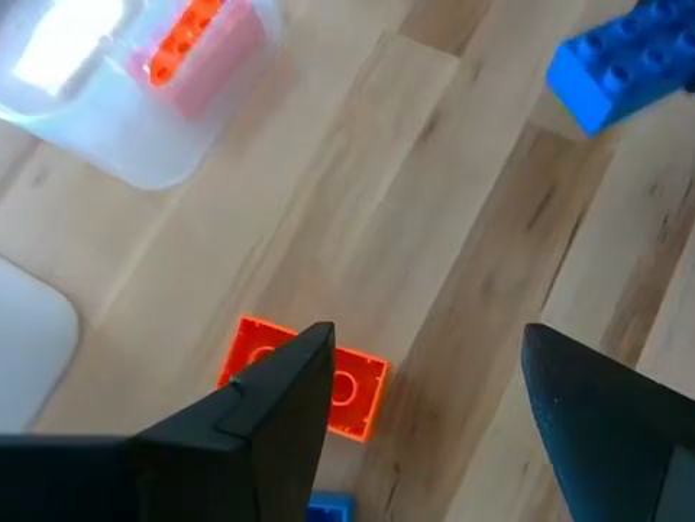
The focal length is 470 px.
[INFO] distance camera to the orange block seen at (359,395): 184 mm
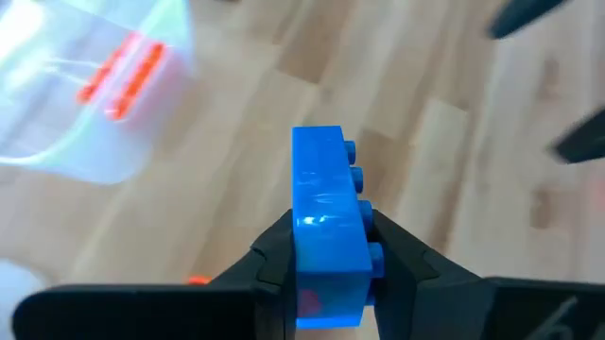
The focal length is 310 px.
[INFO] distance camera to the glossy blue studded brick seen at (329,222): 86 mm
